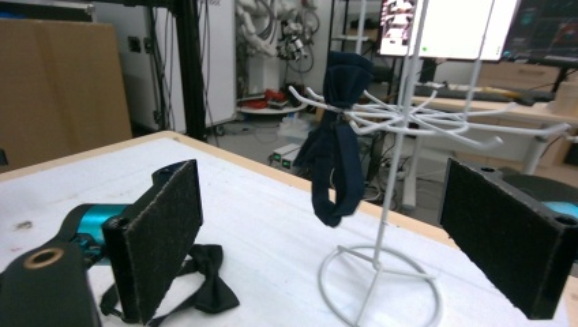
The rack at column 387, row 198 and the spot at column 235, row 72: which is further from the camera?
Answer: The spot at column 235, row 72
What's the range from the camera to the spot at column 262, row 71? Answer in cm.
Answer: 306.9 cm
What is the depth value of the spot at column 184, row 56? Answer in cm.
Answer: 140.5 cm
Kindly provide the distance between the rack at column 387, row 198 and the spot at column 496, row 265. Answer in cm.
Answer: 22.9 cm
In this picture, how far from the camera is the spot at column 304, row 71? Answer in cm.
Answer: 349.0 cm
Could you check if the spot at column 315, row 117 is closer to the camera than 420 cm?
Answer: Yes
